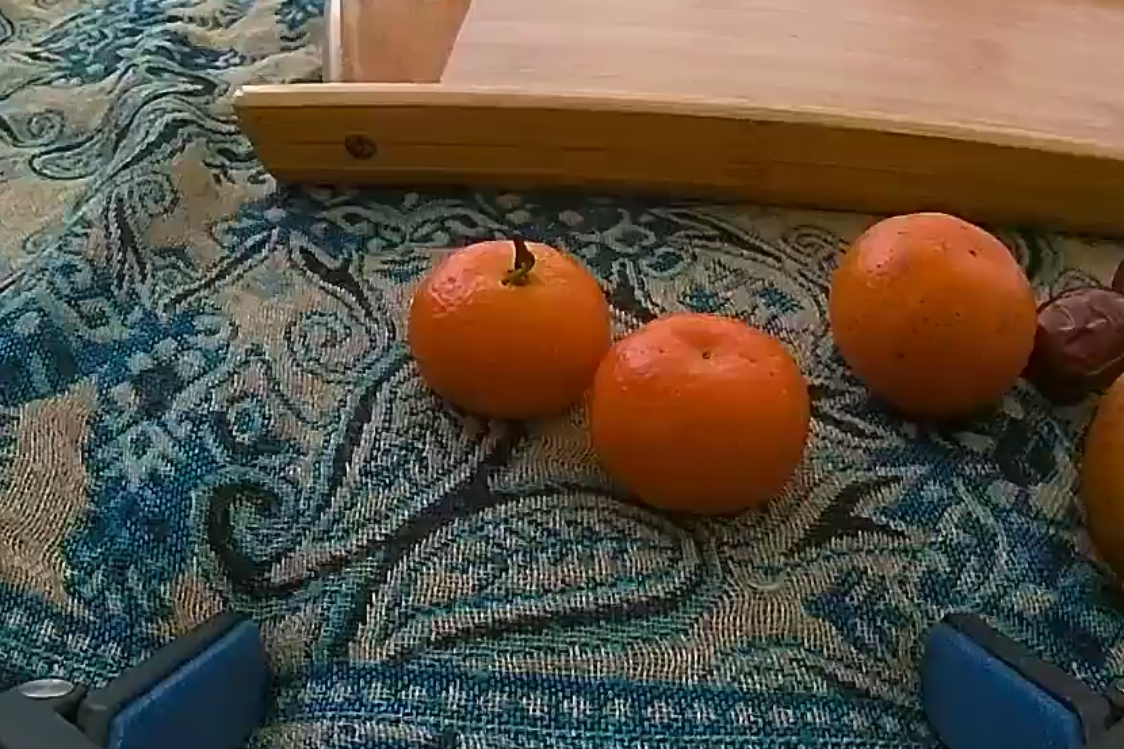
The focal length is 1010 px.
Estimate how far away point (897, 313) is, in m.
0.173
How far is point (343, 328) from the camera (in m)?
0.195
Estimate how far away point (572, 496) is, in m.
0.163
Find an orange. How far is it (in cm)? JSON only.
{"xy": [699, 402], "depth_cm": 15.2}
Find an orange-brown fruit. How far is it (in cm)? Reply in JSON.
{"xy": [511, 329], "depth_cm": 16.6}
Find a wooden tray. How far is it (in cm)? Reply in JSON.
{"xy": [608, 29], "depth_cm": 30.3}
